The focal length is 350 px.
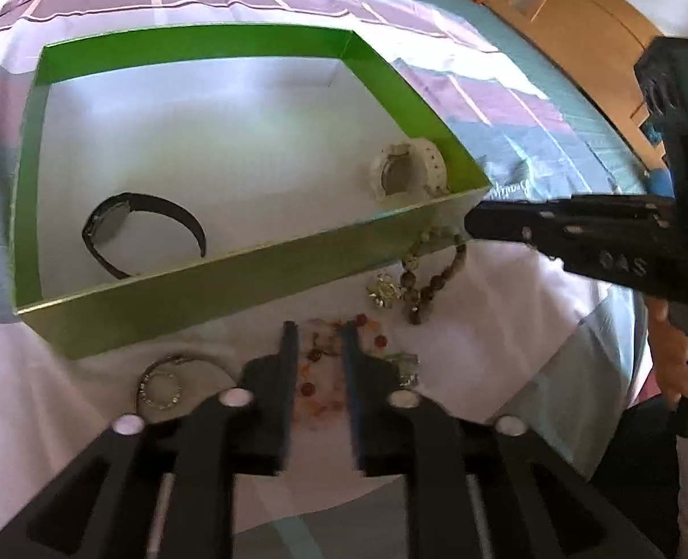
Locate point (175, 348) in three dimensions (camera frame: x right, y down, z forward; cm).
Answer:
(-8.8, 3.8, 17.0)

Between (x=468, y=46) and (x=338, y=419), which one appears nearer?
(x=338, y=419)

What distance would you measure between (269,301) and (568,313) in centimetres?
29.5

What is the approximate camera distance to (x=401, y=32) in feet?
1.66

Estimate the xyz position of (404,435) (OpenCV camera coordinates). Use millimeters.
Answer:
(14, 36, 76)

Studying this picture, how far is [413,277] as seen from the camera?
24.3 centimetres

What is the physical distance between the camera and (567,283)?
0.33m

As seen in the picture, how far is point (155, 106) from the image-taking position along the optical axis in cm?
23.3

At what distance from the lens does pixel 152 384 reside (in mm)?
156

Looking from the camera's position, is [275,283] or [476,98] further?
[476,98]

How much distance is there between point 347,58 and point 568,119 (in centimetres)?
67.9

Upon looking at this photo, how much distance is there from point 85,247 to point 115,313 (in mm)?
83

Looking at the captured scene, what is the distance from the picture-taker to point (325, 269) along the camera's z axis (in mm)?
196

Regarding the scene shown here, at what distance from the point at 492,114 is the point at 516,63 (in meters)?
0.48

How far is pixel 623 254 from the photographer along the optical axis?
9.5cm

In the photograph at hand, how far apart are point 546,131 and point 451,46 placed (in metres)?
0.25

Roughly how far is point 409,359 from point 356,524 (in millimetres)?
108

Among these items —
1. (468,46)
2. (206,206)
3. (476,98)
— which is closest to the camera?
(206,206)

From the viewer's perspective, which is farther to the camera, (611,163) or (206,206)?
(611,163)

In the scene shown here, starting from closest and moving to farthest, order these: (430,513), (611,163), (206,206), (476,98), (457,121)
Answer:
(430,513) → (206,206) → (457,121) → (476,98) → (611,163)

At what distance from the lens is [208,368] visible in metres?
0.17

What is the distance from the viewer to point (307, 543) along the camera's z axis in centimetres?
14.6

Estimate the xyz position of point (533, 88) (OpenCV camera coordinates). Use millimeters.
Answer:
(450, -424, 643)
